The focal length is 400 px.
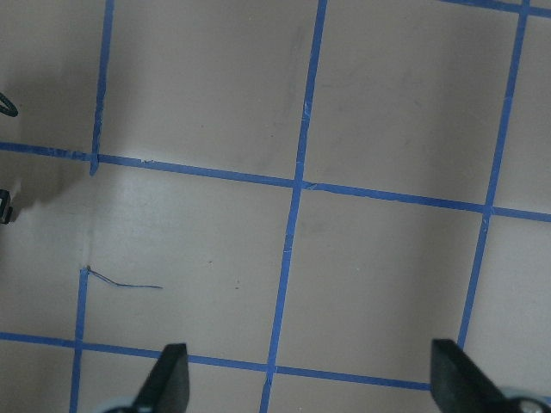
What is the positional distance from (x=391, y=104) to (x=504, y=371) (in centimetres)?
37.8

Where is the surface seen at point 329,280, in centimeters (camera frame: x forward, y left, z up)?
(50.6, -6.6, -9.3)

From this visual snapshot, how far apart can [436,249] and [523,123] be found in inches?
7.26

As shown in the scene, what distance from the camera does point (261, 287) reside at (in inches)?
19.90

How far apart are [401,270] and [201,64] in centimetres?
35.2

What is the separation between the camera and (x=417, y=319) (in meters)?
0.51

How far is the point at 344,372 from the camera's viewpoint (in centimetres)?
52.0

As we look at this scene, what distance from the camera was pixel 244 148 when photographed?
0.48 m

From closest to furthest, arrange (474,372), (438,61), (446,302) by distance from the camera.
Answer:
(474,372) < (438,61) < (446,302)

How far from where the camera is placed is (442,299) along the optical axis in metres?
0.51

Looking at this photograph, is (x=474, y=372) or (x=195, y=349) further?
(x=195, y=349)

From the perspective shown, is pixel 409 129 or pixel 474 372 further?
pixel 409 129

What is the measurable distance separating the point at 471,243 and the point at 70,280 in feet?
1.66

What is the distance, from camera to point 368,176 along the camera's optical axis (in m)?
0.49

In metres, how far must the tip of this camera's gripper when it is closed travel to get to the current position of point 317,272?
0.35

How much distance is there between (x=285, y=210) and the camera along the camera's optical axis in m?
0.49

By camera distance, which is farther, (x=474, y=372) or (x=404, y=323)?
(x=404, y=323)

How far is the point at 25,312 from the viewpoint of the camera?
506 mm

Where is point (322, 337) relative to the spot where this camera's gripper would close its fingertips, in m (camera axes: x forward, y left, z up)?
(0.354, -0.046, -0.111)

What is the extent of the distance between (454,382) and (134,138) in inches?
17.50

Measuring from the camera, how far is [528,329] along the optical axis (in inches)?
20.35

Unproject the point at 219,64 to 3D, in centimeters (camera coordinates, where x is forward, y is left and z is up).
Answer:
(47.3, 6.9, 16.7)

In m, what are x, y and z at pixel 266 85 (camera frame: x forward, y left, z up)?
(0.477, 0.013, 0.144)

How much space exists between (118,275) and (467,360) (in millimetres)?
457

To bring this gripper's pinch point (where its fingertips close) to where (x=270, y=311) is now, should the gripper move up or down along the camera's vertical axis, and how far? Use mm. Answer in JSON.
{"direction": "down", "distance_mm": 75}

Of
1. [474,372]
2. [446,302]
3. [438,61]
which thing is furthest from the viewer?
[446,302]

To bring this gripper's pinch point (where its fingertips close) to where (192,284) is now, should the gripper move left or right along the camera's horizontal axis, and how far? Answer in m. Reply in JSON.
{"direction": "left", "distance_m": 0.119}
